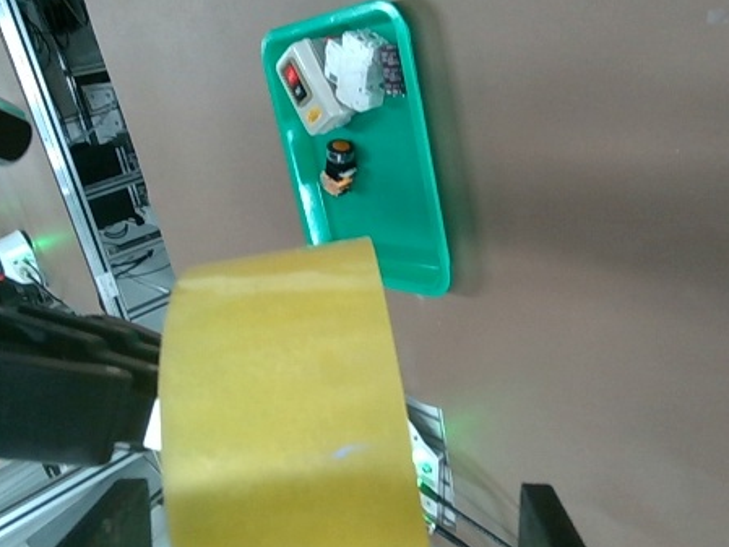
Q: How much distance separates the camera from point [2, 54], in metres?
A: 1.757 meters
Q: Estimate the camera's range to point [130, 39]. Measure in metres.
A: 1.136 meters
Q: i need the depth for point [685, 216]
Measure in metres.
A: 0.514 meters
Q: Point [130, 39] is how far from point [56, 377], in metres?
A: 1.110 meters
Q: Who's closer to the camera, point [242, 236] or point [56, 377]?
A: point [56, 377]
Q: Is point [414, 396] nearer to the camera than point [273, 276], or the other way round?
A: point [273, 276]
